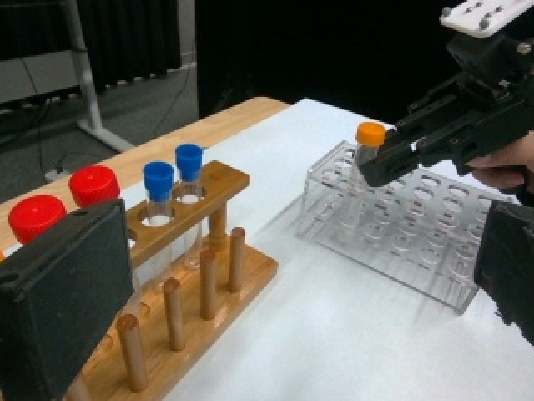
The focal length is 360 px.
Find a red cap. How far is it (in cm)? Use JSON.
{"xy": [92, 181], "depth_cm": 16.6}
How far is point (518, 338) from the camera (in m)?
0.273
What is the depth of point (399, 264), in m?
0.323
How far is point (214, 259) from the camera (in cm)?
21.6
